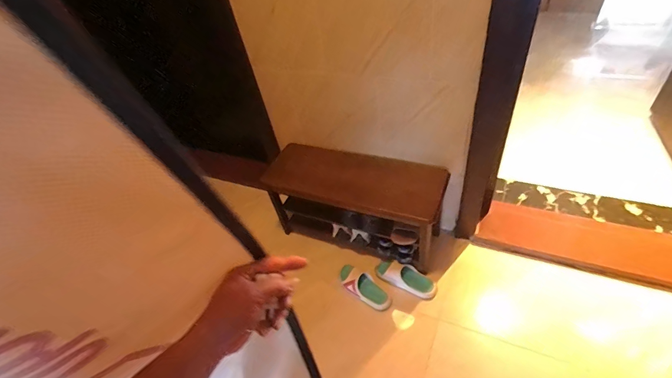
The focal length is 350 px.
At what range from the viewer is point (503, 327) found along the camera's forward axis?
1815 mm

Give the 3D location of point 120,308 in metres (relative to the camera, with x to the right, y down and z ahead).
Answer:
(-0.200, 0.111, 0.323)

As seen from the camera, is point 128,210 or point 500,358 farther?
point 500,358

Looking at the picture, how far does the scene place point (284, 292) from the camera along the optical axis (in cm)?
44.1

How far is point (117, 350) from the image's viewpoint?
0.37 metres

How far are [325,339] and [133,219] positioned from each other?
153.3 cm

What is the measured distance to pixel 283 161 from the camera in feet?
5.89

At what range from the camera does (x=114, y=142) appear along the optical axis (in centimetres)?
18.1

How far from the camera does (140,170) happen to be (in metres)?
0.23

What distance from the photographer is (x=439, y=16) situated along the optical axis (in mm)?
1100

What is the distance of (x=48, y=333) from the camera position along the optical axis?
284 mm

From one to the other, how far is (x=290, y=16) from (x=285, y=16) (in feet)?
0.08

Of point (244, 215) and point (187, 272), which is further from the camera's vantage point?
point (244, 215)

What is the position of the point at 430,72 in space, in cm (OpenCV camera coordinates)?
(34.0, -42.0, 126.1)

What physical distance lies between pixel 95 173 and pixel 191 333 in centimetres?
27.7

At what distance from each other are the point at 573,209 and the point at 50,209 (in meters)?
2.14

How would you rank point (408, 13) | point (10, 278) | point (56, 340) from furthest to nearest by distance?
point (408, 13) > point (56, 340) > point (10, 278)

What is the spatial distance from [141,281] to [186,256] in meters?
0.04

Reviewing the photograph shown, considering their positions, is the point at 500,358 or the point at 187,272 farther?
the point at 500,358

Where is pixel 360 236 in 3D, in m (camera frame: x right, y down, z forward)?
(0.118, 0.231, 1.676)

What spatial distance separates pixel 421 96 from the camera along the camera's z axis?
134.8 centimetres

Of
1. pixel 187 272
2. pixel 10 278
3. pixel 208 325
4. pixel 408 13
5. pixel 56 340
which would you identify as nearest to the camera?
pixel 10 278

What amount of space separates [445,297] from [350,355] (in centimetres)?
50.7
